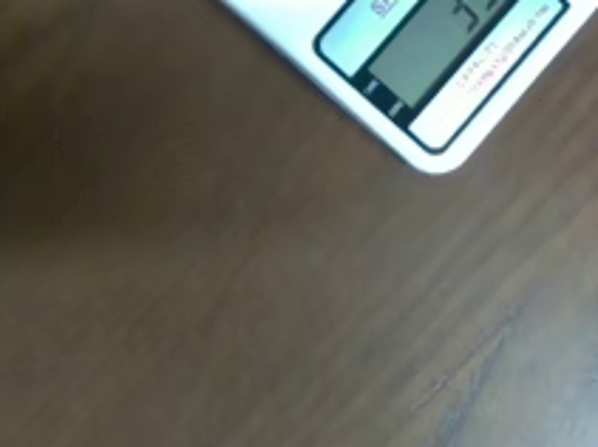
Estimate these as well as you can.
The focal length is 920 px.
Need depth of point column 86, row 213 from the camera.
32 centimeters

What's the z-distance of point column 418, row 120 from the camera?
30 centimeters

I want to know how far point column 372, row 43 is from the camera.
30 centimeters

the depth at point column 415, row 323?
31 centimeters

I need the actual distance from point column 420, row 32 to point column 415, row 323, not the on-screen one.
10 centimeters

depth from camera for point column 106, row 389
32 centimeters

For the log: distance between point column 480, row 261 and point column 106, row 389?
13 centimeters

